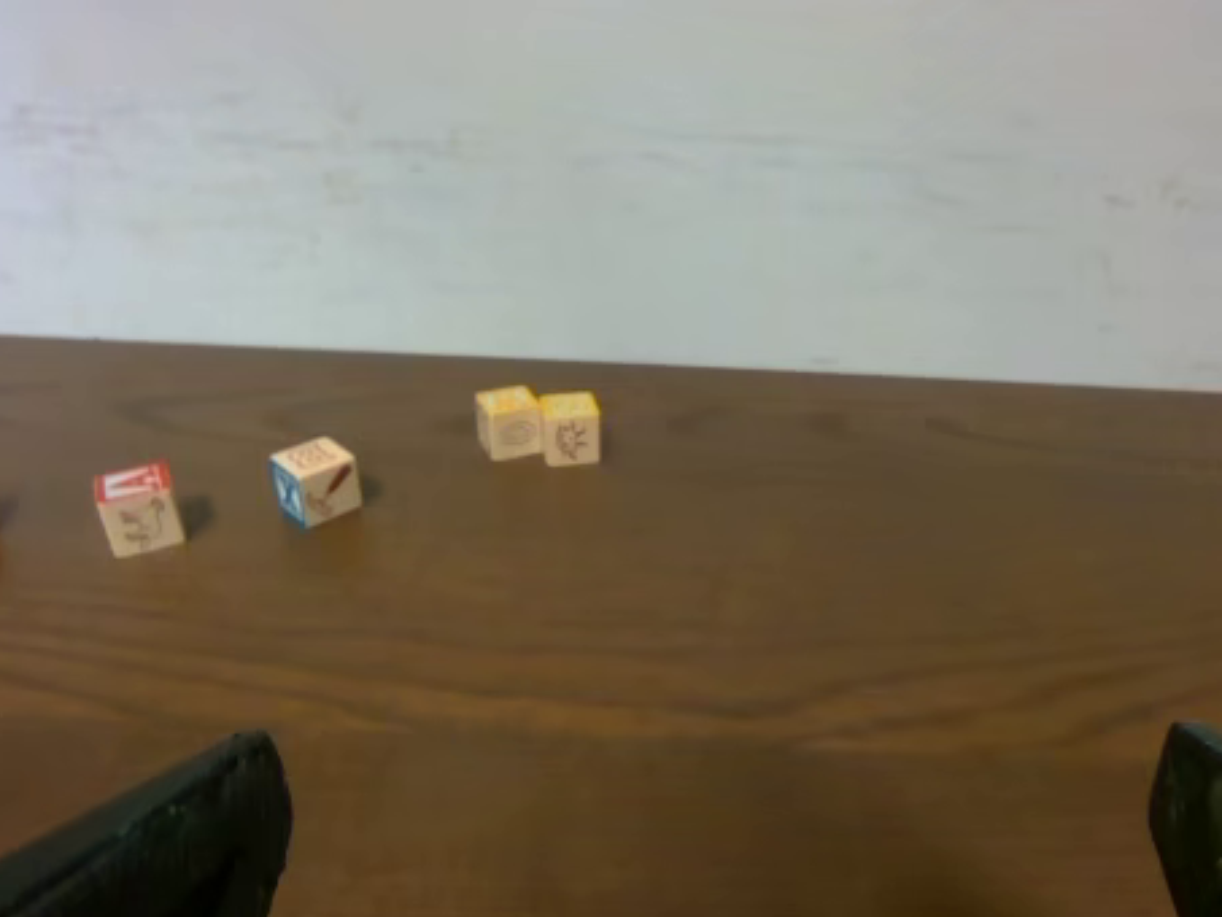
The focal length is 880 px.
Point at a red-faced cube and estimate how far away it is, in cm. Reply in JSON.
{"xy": [138, 508], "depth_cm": 38.8}
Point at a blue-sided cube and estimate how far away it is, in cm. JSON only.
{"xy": [316, 484], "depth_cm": 41.2}
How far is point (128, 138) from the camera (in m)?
0.538
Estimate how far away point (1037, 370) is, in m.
0.602
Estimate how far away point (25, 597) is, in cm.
36.6
